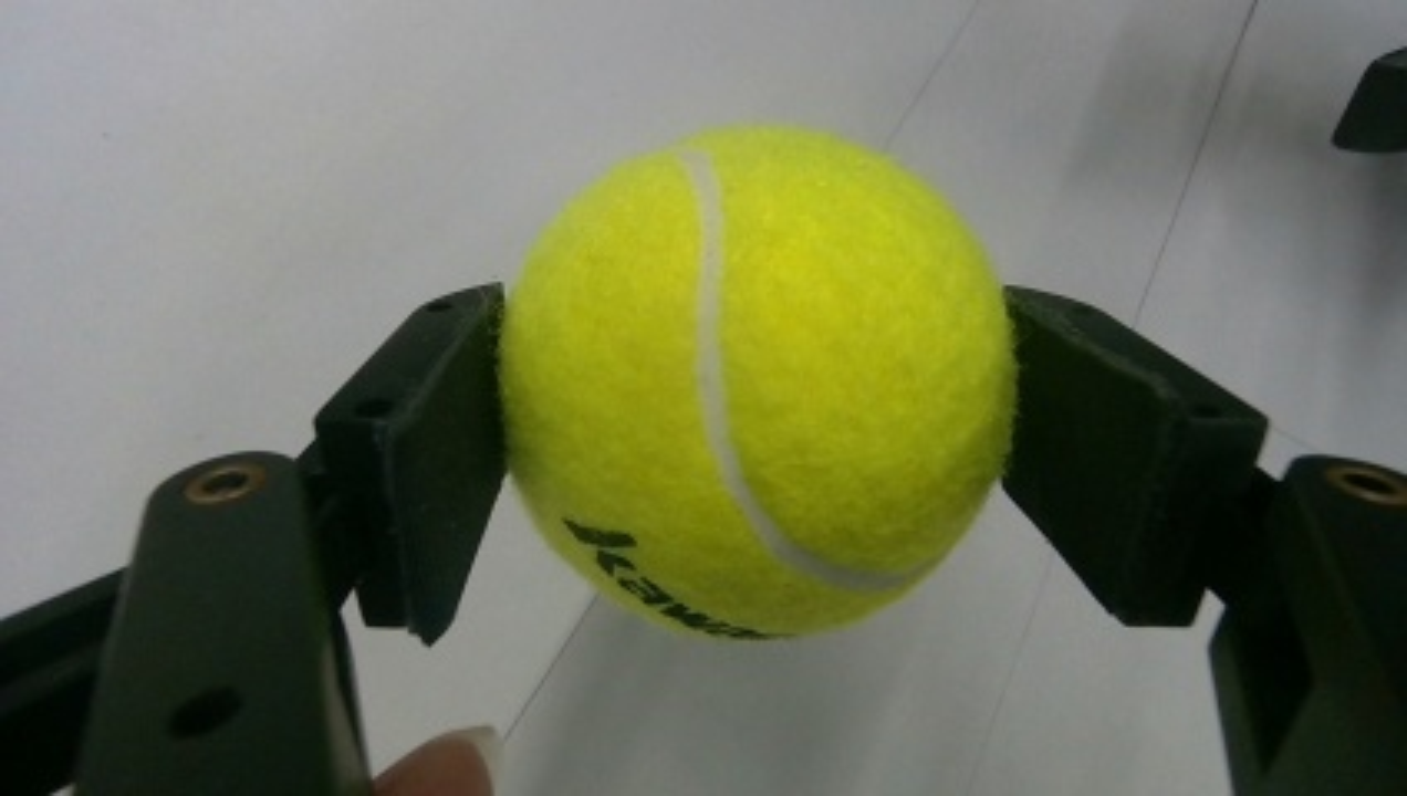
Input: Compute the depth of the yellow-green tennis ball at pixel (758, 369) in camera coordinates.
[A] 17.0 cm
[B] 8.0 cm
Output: B
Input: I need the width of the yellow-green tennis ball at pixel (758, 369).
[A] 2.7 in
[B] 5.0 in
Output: A
